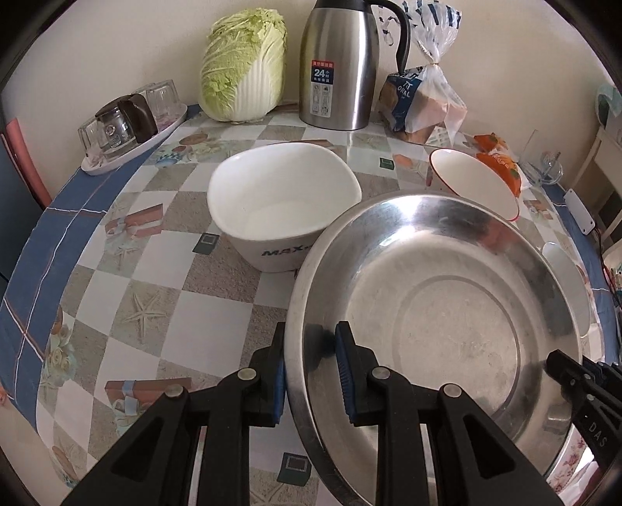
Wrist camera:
**What is the direct line distance between the surface at (x=279, y=74) and the surface at (x=351, y=279)?**
about 0.353 m

**what is distance of the surface at (x=137, y=210) to the camera**
about 0.235 m

**is the surface at (x=208, y=91) nearer to camera compared to the surface at (x=425, y=294)**
no

**Give me the range from the camera to the surface at (x=351, y=279).**
about 0.152 m

**Tell me if the surface at (x=186, y=88) is nearer to the camera than 0.2 m.**
no

**how far away is the surface at (x=279, y=74) from the camera in this shot**
about 0.289 m

